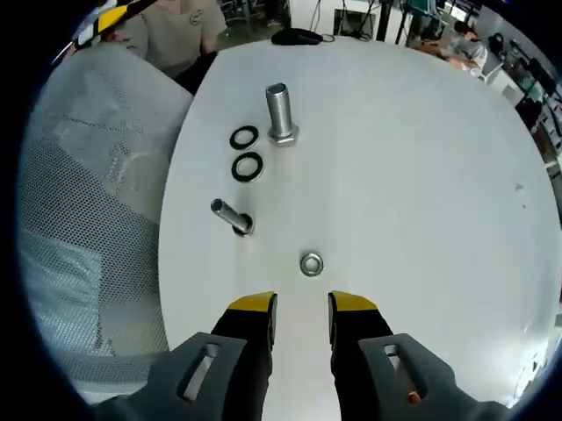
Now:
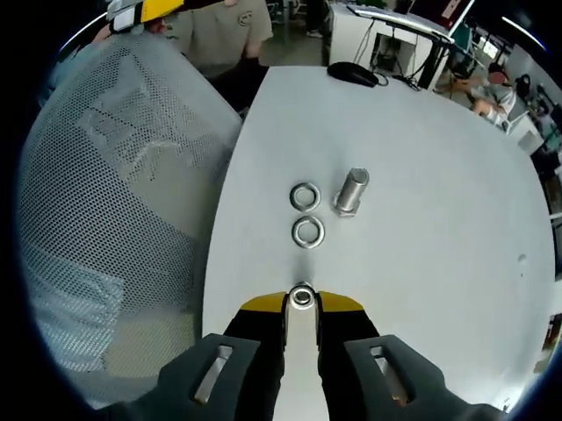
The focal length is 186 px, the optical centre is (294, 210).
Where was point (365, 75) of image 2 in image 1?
[309, 35]
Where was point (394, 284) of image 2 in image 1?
[359, 209]
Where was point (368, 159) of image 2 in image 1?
[310, 96]
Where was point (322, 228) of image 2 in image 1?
[262, 160]
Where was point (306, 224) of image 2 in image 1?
[246, 160]
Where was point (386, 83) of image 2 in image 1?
[332, 40]
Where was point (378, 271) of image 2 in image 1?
[334, 195]
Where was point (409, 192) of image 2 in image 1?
[360, 117]
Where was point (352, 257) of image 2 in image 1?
[298, 183]
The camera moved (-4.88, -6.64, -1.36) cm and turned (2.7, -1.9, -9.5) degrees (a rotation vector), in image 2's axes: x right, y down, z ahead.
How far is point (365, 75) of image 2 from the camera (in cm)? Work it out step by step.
In image 1: (309, 35)
Lens distortion: too large to triangulate
Depth by eye ≈ 29.0 cm
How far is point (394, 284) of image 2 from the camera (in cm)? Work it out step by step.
In image 1: (359, 209)
Lens distortion: too large to triangulate
Depth by eye ≈ 17.4 cm
